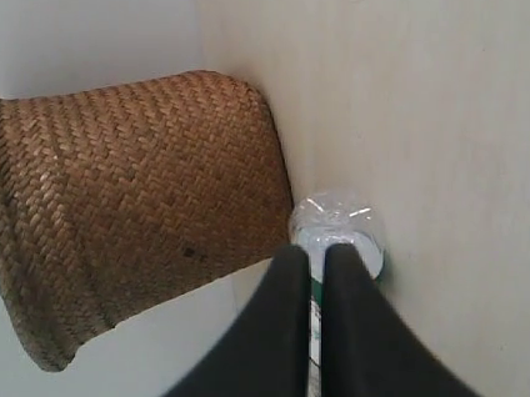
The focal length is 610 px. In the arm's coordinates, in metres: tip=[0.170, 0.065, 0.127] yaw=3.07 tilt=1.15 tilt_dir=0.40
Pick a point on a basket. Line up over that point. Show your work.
Basket: pixel (130, 201)
Spot straight below the gripper: right of the picture
Offset right in the picture ~ -0.277 m
Offset up in the picture ~ -0.285 m
Picture right, in the arm's axes = (cos(yaw), sin(yaw)) = (cos(3.07), sin(3.07)) = (-0.997, 0.072)
Picture up, in the arm's axes = (-sin(yaw), cos(yaw)) = (-0.072, -0.997)
Move = offset right * picture right + offset up * picture up = -0.277 * (-0.997, 0.072) + (-0.285) * (-0.072, -0.997) = (0.297, 0.264) m
Target = tip + move = (0.170, 0.065) + (0.297, 0.264) = (0.467, 0.329) m
Distance to move = sqrt(0.297**2 + 0.264**2) = 0.397 m
Lined up already (within 0.02 m)? 0.397 >= 0.02, so no
